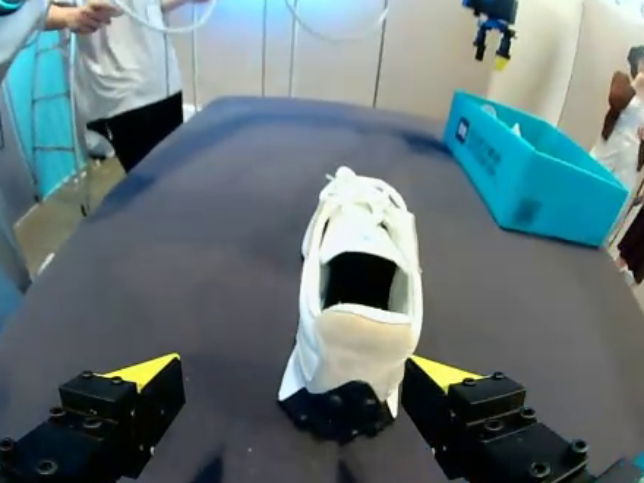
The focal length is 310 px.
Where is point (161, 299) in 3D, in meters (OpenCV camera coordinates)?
(-0.161, 0.058, 0.278)

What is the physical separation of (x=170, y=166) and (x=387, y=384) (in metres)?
0.50

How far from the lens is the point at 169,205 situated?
400mm

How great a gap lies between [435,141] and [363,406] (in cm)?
70.6

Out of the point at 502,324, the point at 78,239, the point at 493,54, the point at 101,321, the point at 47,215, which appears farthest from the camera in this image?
the point at 47,215

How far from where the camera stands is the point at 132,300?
269mm

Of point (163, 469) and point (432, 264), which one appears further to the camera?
point (432, 264)

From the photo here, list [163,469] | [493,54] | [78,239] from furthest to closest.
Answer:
[493,54]
[78,239]
[163,469]

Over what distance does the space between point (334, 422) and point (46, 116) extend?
8.114 ft

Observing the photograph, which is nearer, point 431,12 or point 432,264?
point 432,264

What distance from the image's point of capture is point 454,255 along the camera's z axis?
14.89 inches

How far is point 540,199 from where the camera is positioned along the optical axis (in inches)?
15.81

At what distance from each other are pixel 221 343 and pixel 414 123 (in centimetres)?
78.0

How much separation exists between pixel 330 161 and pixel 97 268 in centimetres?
41.3

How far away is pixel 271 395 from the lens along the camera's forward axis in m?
0.22

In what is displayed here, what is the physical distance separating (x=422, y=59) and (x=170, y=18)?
158.8 cm

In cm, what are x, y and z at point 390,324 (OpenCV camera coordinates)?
(3.3, 4.0, 14.3)

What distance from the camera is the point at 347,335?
0.15 metres

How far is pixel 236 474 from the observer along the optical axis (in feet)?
0.55

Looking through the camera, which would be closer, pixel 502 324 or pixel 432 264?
pixel 502 324

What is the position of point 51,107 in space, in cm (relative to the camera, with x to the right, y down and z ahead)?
(-186.2, -97.7, 138.4)

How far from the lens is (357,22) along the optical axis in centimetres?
148.5

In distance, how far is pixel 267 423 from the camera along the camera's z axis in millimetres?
202
